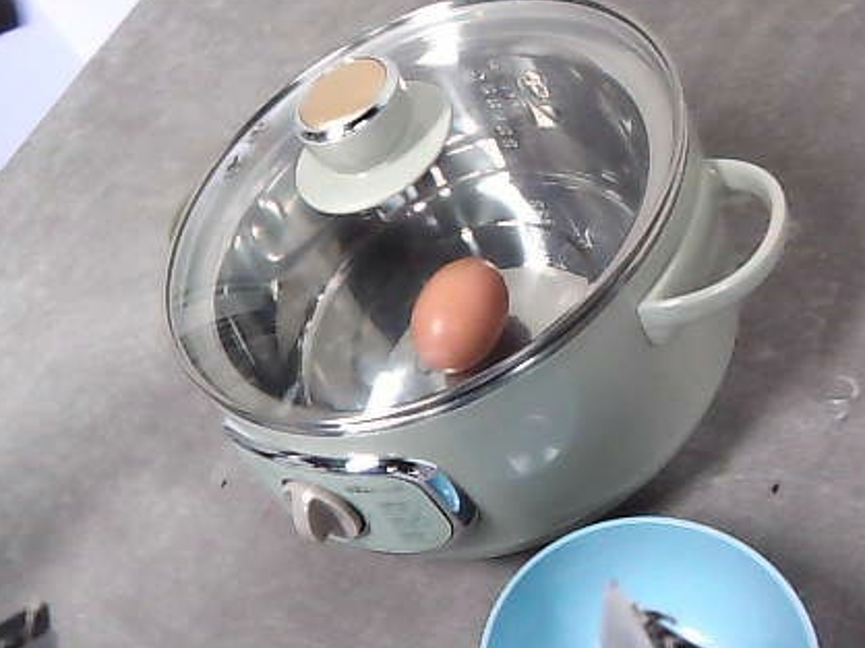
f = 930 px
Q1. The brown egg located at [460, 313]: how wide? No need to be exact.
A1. I'd estimate 4 centimeters.

